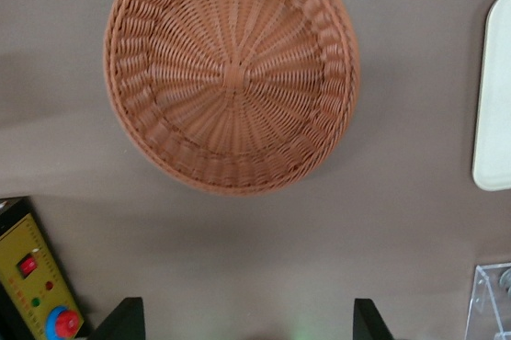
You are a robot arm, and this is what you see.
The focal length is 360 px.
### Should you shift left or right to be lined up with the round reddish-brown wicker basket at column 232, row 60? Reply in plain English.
To reach the round reddish-brown wicker basket at column 232, row 60, the hand has to go left.

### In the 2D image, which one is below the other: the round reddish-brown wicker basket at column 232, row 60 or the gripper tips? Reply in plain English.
In the 2D image, the gripper tips are below the round reddish-brown wicker basket at column 232, row 60.

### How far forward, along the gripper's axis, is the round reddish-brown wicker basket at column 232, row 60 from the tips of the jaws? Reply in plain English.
Looking down the gripper's axis, the fingertips are behind the round reddish-brown wicker basket at column 232, row 60 by 0.304 meters.

